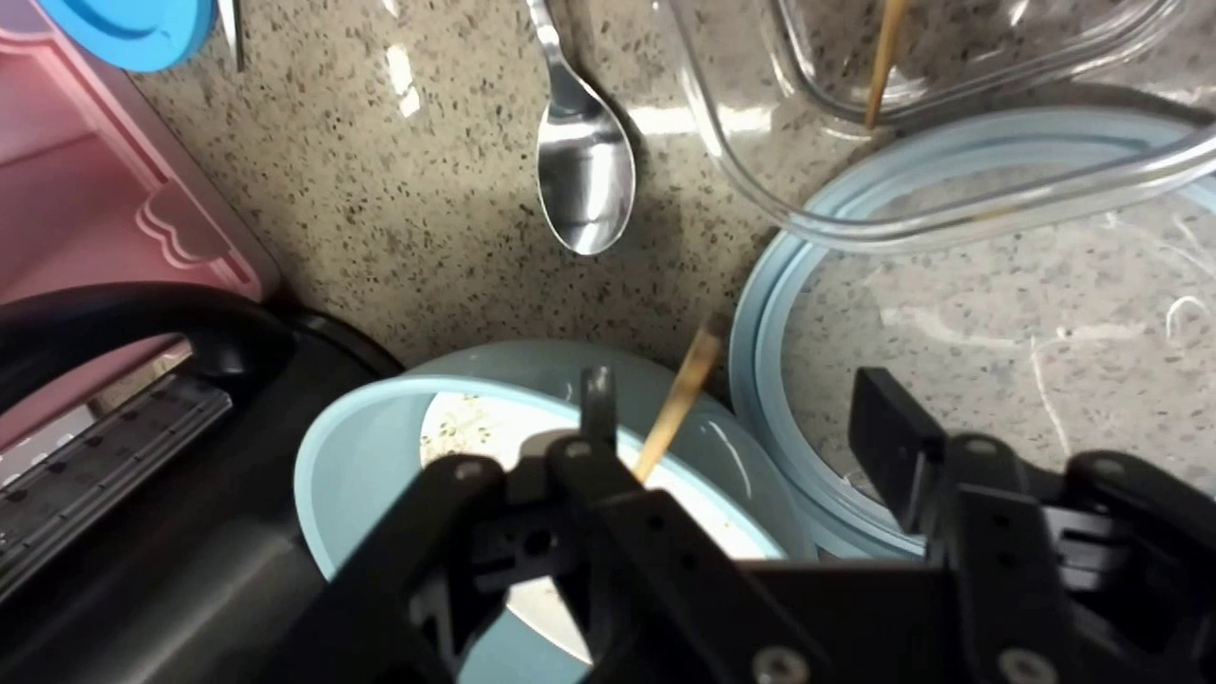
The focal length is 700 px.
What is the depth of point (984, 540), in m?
0.093
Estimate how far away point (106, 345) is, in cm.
24.9
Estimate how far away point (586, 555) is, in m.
0.105
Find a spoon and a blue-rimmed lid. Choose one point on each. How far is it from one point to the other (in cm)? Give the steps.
Spoon: at (587, 176), depth ≈ 24.1 cm
Blue-rimmed lid: at (760, 332), depth ≈ 25.9 cm
Gap in the image plane ≈ 8.3 cm
Depth gap = 25.9 − 24.1 = 1.8 cm
Total distance = √(gap in the image plane² + depth gap²) = √(8.3² + 1.8²) = 8.5 cm
